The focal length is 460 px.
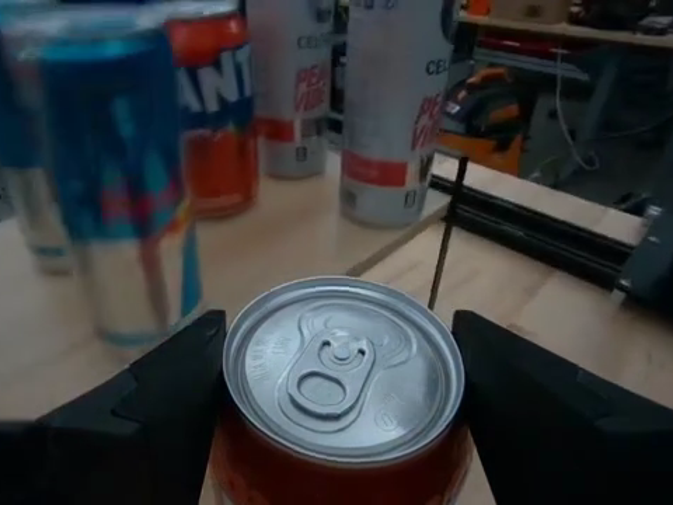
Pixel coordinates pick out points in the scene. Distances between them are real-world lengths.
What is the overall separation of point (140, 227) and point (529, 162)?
2762 millimetres

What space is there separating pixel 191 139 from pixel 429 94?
13.3 centimetres

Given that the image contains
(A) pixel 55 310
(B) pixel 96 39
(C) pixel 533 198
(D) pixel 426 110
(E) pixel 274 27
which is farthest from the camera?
(C) pixel 533 198

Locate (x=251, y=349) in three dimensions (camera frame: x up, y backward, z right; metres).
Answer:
(-0.022, -0.099, -0.019)

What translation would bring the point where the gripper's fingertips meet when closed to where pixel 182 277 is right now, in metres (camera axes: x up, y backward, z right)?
(0.010, -0.075, -0.064)

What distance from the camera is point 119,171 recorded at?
0.477ft

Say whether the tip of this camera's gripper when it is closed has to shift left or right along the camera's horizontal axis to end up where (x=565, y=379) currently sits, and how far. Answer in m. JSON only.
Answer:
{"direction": "right", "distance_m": 0.036}

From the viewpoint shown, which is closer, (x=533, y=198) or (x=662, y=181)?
(x=533, y=198)

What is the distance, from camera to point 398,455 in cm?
8.1

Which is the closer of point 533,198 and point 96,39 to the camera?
point 96,39

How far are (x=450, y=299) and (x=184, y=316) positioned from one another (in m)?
0.329

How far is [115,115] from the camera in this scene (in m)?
0.137

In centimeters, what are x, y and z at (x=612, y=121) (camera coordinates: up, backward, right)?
(78.1, -284.9, 163.3)

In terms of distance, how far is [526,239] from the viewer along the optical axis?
1.777 ft

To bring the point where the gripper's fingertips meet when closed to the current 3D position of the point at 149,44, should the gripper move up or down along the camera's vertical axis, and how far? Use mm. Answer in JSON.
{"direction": "up", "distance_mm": 85}

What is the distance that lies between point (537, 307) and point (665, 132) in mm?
3101

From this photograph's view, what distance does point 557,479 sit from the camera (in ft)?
0.222

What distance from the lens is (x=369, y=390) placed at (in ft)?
0.305

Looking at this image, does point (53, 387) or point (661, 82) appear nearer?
point (53, 387)

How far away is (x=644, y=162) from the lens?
275.4 cm

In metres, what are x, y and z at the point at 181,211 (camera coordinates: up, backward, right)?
(0.016, -0.172, -0.060)

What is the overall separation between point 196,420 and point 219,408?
14mm

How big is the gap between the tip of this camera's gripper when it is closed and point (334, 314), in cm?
0.6

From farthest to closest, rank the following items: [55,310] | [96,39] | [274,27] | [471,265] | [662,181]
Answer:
[662,181]
[471,265]
[274,27]
[55,310]
[96,39]

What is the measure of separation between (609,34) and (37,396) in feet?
8.181

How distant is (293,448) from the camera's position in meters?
0.082

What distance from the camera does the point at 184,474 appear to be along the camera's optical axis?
72 mm
